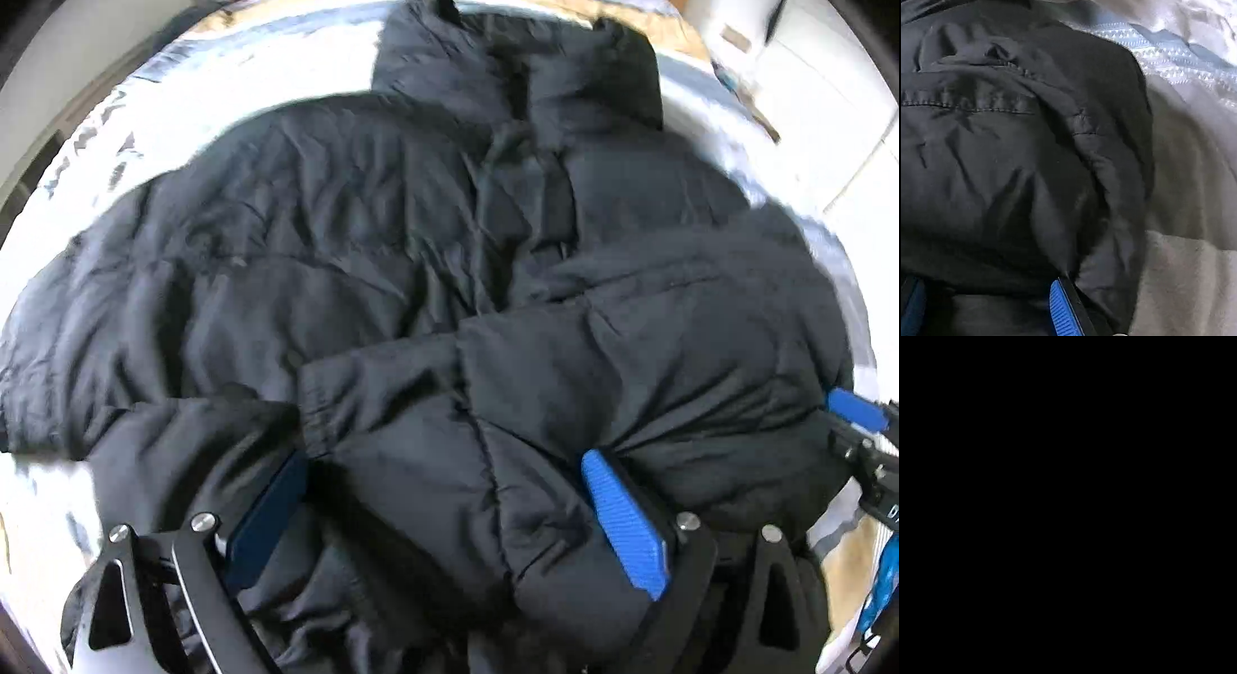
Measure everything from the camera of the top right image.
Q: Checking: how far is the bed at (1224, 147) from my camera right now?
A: That's 23.9 centimeters.
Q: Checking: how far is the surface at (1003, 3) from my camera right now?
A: That's 25.1 centimeters.
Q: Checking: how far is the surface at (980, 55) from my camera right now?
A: That's 13.8 centimeters.
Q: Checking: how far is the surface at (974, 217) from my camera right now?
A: That's 9.7 centimeters.
